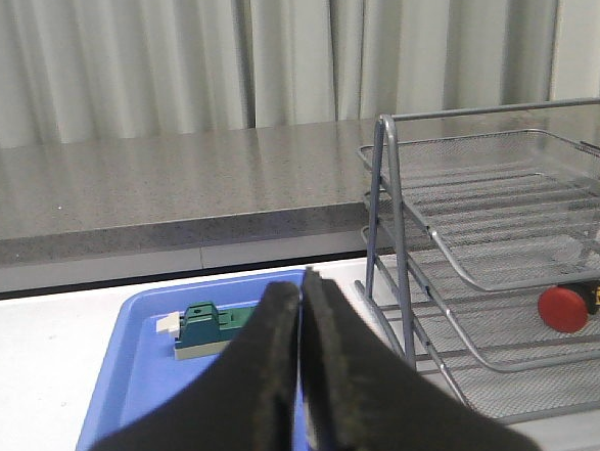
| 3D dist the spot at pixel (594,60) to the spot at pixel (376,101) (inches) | 22.8 |
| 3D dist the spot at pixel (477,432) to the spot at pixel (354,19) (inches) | 49.3 |
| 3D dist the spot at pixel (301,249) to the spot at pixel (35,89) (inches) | 33.1 |
